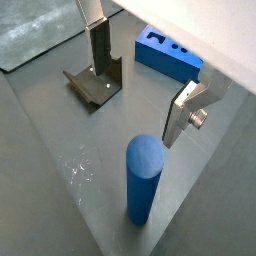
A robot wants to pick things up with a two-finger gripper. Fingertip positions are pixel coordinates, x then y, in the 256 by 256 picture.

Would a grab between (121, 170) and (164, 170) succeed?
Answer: Yes

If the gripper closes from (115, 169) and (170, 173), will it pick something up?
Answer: Yes

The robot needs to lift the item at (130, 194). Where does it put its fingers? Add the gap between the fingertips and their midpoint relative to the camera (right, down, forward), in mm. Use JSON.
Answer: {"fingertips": [[117, 165], [169, 178]], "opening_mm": 62, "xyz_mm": [21, 39, 186]}

